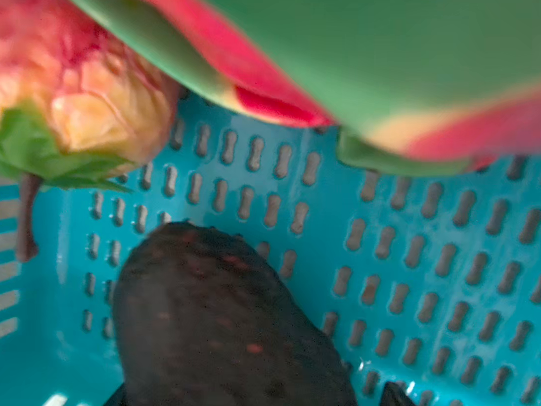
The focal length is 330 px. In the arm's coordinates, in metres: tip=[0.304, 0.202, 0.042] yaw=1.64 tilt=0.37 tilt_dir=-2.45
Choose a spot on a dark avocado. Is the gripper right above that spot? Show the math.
Dark avocado: at (231, 344)
Where the gripper would land: (259, 398)
Offset right in the image ≈ -0.004 m
Offset up in the image ≈ 0.023 m
Image right, in the arm's axes = (cos(yaw), sin(yaw)) = (cos(1.64), sin(1.64)) = (-0.069, 0.998)
Image up, in the arm's axes = (-sin(yaw), cos(yaw)) = (-0.998, -0.069)
Move = offset right · image right + offset up · image up = -0.004 · (-0.069, 0.998) + 0.023 · (-0.998, -0.069) = (-0.023, -0.006) m
Goal = tip + move = (0.304, 0.202) + (-0.023, -0.006) = (0.281, 0.196) m
Distance to move = √((-0.023)² + (-0.006)²) = 0.024 m
Lined up (within 0.02 m)? 0.024 ≥ 0.02, so no
